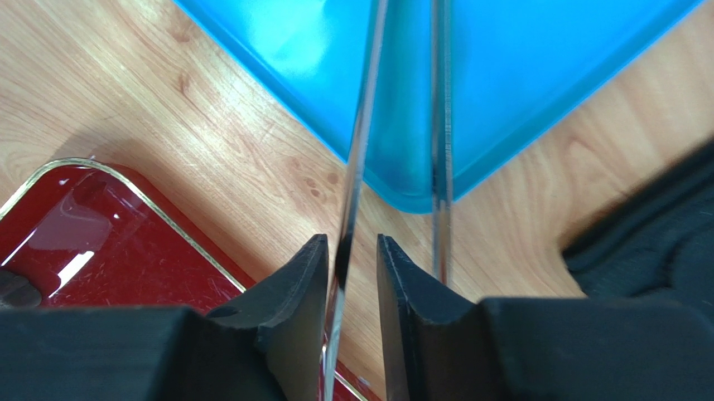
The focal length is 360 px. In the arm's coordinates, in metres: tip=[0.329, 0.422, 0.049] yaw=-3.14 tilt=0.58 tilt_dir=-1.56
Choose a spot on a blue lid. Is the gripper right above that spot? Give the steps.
Blue lid: pixel (502, 75)
Where the gripper would land: (351, 218)
Error right in the image ≈ 0.063 m
Error up in the image ≈ 0.065 m
Image right, in the arm's axes = (cos(yaw), sin(yaw)) = (cos(-3.14), sin(-3.14)) = (-1.000, -0.002)
Image up, in the arm's axes = (-sin(yaw), cos(yaw)) = (0.002, -1.000)
Move = error right × image right + error up × image up = 0.063 × (-1.000, -0.002) + 0.065 × (0.002, -1.000) = (-0.063, -0.065) m
Goal = tip + move = (0.329, 0.422) + (-0.063, -0.065) = (0.266, 0.357) m
Length of the move = √((-0.063)² + (-0.065)²) = 0.091 m
Lined up (within 0.02 m)? 0.091 ≥ 0.02, so no
